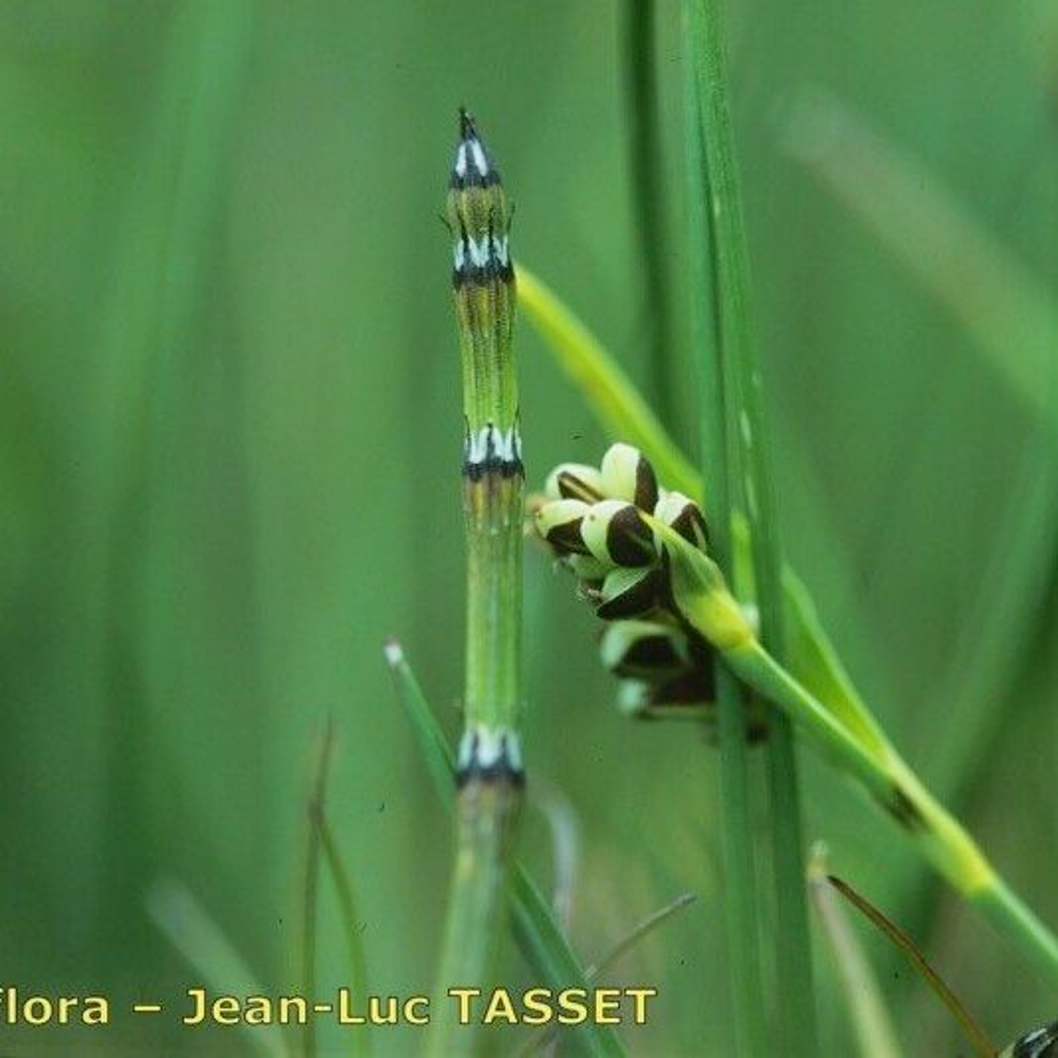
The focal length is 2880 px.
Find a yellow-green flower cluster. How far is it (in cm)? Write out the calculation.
Location: (631, 573)
Edges: (593, 466), (674, 706)
Apparent span = √((674 − 593)² + (706 − 466)²) = 253 px
Actual span ≈ 1.2 cm
Depth = focal length × actual span ÷ apparent span = 2880 × 1.2 ÷ 253 = 13.7 cm
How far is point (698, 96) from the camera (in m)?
0.135
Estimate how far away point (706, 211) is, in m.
0.136
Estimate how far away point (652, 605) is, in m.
0.137
